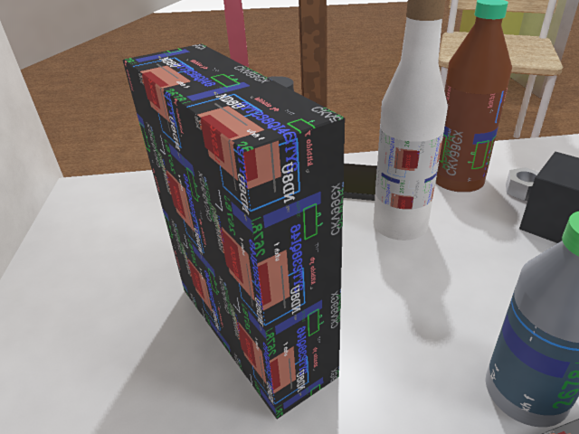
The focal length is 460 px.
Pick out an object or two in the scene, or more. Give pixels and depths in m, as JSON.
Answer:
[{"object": "nut", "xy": [518, 185], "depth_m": 0.517}, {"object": "bottle", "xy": [474, 99], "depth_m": 0.474}]

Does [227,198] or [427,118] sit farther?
[427,118]

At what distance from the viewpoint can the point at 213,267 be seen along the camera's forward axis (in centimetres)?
31.3

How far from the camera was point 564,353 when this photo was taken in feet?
0.853

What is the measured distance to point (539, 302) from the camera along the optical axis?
0.257m

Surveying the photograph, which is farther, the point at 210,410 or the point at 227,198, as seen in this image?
the point at 210,410

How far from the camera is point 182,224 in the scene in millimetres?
341

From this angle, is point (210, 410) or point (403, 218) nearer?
point (210, 410)

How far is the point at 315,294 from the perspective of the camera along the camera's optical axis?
0.279m

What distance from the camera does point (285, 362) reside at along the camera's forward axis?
295 mm

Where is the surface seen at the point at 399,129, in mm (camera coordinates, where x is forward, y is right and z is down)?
(406, 98, -78)

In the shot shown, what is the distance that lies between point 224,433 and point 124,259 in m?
0.223

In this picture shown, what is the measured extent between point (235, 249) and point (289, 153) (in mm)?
71

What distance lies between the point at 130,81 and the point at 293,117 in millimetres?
143

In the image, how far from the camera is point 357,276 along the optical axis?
1.430 feet

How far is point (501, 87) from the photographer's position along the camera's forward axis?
1.534ft

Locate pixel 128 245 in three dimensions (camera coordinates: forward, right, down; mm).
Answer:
(493, -168, 30)

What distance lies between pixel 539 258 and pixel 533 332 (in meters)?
0.045
